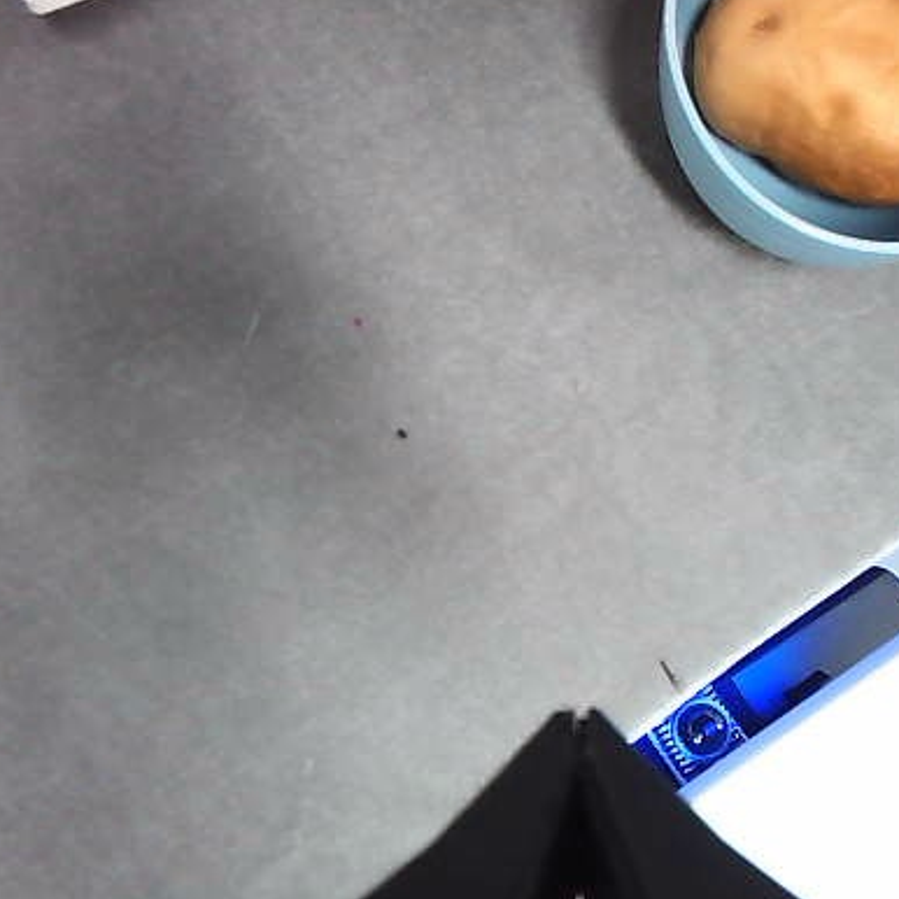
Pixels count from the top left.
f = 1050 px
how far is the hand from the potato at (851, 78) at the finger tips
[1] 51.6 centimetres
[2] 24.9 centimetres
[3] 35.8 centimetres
[2] 24.9 centimetres
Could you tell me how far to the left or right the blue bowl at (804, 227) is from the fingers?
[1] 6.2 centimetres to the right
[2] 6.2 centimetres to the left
[1] 6.2 centimetres to the right
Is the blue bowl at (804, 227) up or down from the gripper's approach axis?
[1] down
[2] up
[2] up
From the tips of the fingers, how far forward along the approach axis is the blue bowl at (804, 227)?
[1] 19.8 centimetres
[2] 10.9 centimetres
[1] 19.8 centimetres
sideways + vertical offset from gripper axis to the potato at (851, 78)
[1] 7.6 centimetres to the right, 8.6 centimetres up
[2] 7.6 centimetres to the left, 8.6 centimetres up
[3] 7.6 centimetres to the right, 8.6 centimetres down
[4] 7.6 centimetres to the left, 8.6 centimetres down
[1] 7.6 centimetres to the right, 8.6 centimetres up
